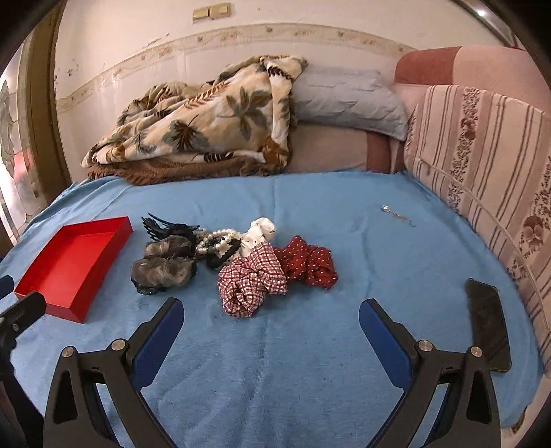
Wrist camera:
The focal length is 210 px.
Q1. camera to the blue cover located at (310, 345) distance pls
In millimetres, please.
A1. 196

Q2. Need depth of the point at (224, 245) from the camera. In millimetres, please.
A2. 294

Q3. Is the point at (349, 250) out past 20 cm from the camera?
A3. Yes

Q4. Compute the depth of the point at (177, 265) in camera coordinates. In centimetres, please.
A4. 23.9

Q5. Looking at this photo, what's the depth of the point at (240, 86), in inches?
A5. 19.1

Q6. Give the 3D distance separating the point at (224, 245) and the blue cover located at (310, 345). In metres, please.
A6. 0.176

